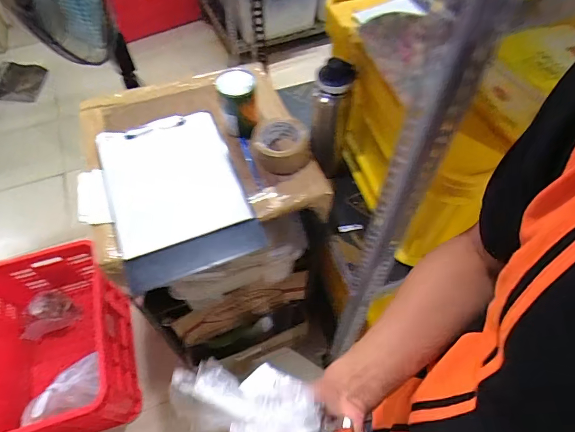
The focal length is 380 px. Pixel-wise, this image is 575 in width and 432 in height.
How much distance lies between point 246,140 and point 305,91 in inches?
13.71

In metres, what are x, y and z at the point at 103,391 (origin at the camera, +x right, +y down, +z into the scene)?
(-0.519, 0.494, 1.076)

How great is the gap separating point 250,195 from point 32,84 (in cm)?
240.3

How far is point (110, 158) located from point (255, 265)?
0.363 metres

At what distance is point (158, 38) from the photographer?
241.6 cm

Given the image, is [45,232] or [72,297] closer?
[72,297]

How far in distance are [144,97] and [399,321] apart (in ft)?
2.391

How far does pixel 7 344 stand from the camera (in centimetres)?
130.2

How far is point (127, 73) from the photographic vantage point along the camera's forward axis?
1274mm

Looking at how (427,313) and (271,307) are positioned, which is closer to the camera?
(427,313)

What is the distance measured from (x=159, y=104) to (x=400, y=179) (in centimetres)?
62.9

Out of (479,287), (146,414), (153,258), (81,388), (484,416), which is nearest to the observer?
(484,416)

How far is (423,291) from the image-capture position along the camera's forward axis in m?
0.410

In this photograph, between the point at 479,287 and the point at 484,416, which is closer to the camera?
the point at 484,416

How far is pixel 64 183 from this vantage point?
1.900 meters

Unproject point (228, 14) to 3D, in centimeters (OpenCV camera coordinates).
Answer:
(-34.9, -120.0, 227.0)

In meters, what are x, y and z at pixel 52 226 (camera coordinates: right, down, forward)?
(-1.159, 0.054, 1.880)

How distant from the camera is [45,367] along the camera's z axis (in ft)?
4.478

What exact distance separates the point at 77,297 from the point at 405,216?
1430mm

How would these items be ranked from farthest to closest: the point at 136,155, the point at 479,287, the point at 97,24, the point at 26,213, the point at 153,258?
the point at 26,213, the point at 97,24, the point at 136,155, the point at 153,258, the point at 479,287

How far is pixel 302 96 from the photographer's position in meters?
1.031

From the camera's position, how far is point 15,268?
4.188ft

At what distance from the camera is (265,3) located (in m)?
2.109
